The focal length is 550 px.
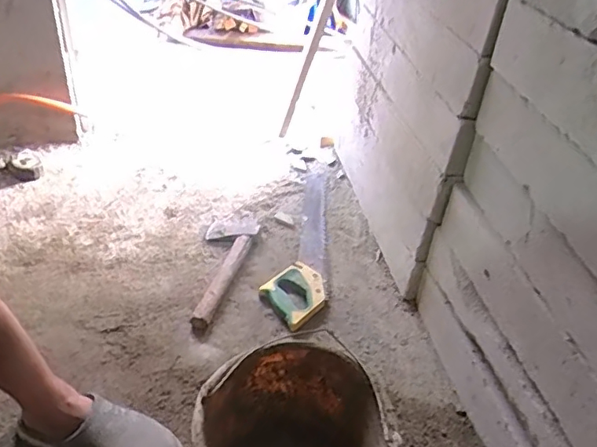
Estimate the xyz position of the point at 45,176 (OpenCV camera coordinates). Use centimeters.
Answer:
(-61.5, -11.5, 133.6)

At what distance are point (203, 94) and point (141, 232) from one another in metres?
0.877

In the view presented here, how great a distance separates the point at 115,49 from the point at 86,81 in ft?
0.545

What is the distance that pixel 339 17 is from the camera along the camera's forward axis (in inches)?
82.33

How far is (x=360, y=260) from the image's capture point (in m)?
1.192

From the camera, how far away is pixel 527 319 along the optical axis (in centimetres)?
72.8

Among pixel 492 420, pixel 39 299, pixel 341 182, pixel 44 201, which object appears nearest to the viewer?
pixel 492 420

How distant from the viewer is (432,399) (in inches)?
36.25

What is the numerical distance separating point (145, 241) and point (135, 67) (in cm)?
107.6

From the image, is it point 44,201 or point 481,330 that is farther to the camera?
point 44,201

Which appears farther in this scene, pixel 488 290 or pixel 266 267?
pixel 266 267

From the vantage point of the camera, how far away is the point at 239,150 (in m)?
1.670

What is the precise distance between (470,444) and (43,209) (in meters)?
1.000

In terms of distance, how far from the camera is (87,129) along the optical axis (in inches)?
58.70

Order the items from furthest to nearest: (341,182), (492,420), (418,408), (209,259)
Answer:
(341,182) > (209,259) > (418,408) > (492,420)

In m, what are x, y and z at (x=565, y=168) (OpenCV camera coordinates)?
(0.306, -0.063, 0.630)

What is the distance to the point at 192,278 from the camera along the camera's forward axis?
3.605 feet

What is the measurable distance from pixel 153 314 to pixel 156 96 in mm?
1191

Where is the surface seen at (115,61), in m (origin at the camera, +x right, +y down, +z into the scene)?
(-0.671, -0.596, 2.021)

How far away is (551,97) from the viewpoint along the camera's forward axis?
645 millimetres

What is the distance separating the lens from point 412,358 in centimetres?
98.3

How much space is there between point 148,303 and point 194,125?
971 mm
